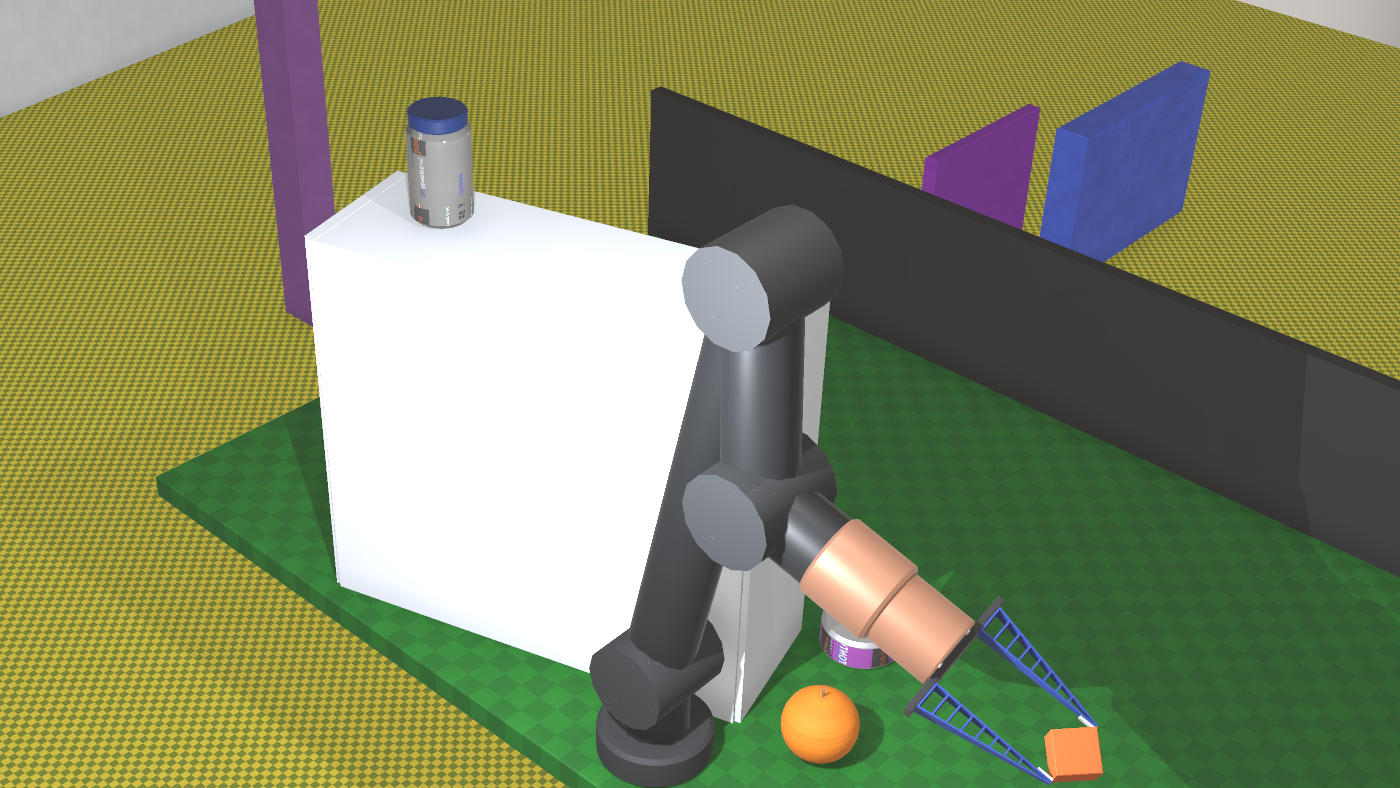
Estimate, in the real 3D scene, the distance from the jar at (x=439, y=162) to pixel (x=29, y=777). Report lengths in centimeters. ~167 cm
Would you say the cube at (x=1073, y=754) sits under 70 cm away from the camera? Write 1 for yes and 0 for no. 0
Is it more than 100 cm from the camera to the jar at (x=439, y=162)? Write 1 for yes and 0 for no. 1
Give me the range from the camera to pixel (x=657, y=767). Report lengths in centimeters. About 167 cm.
